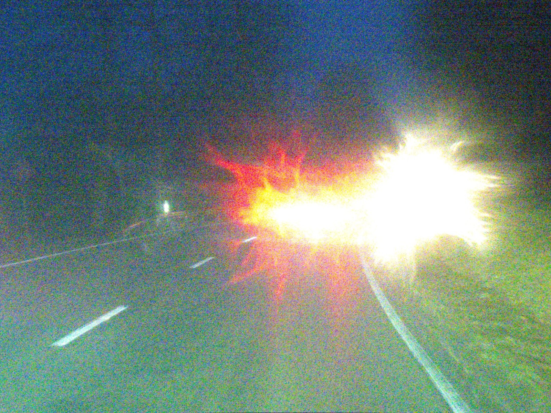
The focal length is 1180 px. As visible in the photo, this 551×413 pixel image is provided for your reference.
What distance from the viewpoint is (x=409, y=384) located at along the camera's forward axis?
9.34m

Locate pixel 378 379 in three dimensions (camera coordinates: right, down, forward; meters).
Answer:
(0.84, 1.40, 9.62)

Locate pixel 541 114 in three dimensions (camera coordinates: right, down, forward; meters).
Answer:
(7.60, -2.62, 33.64)

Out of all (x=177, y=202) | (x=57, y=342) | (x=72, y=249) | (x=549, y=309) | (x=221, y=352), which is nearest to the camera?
(x=221, y=352)

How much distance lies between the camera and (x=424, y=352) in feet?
36.2

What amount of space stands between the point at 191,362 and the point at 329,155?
1784 centimetres

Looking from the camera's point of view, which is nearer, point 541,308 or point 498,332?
point 498,332

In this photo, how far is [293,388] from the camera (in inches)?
360

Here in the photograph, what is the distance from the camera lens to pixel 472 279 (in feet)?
60.3

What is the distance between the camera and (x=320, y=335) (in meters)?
12.0

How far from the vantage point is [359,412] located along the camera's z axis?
8.03m

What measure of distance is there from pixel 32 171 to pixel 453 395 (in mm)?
23619

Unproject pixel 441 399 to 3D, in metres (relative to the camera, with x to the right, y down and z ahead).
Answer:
(1.23, 1.42, 8.73)

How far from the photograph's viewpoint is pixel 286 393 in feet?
29.0

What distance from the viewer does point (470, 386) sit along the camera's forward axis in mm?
9237

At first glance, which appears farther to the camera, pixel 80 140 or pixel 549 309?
pixel 80 140

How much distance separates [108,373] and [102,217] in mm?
45400

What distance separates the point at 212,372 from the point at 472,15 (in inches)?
1089

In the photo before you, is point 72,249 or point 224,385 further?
point 72,249

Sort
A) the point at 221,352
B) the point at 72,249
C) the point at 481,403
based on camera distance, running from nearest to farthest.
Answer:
the point at 481,403 < the point at 221,352 < the point at 72,249

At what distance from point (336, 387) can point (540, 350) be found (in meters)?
2.09

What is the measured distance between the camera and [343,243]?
28256 millimetres

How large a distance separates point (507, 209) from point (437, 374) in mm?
15702
